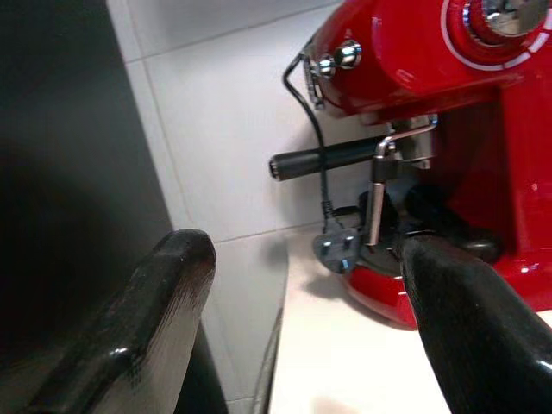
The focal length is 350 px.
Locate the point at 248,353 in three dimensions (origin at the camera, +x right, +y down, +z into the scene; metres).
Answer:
(-0.052, 0.242, 0.581)

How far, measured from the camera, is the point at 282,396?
0.823 ft

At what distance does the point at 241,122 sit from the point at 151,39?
16.8 cm

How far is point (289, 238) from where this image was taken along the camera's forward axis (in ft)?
1.732

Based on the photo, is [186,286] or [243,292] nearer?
[186,286]

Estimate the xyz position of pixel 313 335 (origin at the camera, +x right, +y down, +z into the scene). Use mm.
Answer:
(30, 116, 317)

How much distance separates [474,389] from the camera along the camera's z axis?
0.213 ft

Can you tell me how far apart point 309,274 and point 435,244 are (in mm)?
368

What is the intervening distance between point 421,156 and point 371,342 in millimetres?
179

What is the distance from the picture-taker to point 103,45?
1.285 ft

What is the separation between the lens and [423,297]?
86mm

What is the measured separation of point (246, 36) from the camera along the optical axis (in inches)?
18.41

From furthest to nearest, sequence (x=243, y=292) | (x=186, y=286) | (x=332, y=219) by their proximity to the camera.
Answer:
(x=243, y=292), (x=332, y=219), (x=186, y=286)

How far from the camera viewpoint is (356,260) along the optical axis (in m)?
0.329

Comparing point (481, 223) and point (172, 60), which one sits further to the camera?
point (172, 60)

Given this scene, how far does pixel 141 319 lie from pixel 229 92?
1.522 ft

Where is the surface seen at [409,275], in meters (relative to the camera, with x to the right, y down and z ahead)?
(0.035, 0.018, 0.095)

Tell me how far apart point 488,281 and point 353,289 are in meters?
0.281

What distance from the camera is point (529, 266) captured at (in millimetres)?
275

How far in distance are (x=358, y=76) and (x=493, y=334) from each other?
0.241m

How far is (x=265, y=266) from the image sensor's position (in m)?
0.541

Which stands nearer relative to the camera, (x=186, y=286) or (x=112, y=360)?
(x=112, y=360)

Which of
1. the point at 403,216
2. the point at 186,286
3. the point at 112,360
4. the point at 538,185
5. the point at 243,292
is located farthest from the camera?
the point at 243,292
